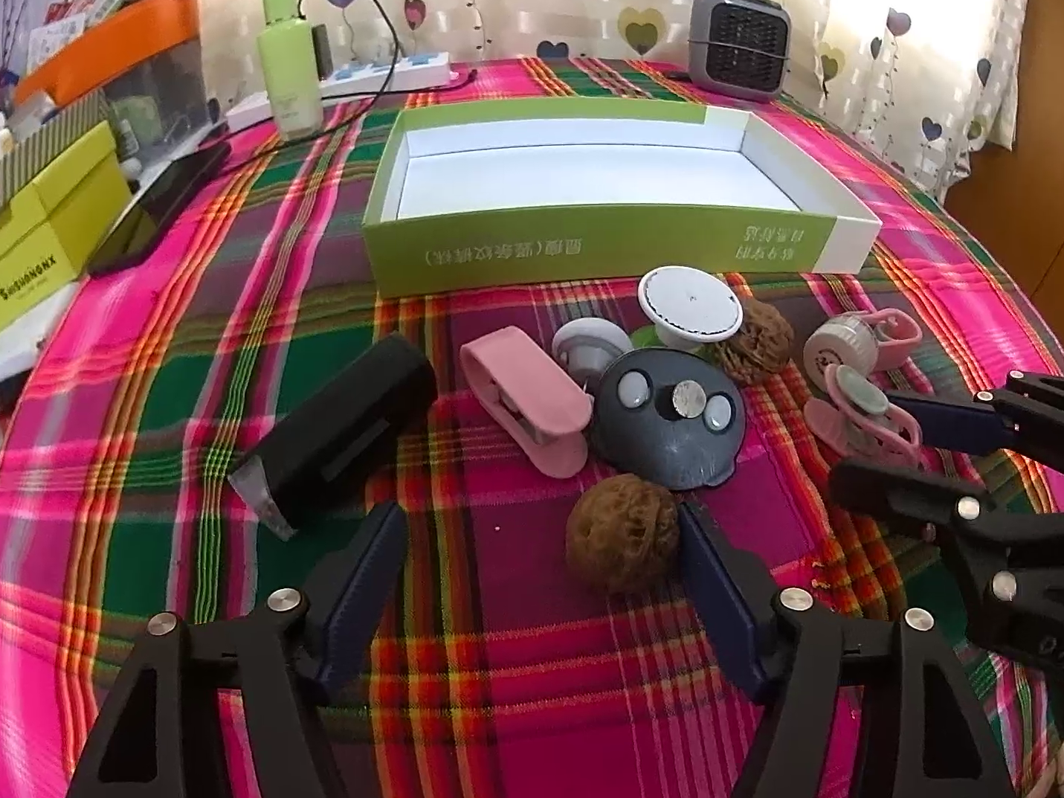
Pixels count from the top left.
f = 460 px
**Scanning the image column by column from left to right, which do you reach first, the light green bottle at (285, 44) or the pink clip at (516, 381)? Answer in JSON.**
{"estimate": "the light green bottle"}

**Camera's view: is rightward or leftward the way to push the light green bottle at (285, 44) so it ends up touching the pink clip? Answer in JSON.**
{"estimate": "rightward"}

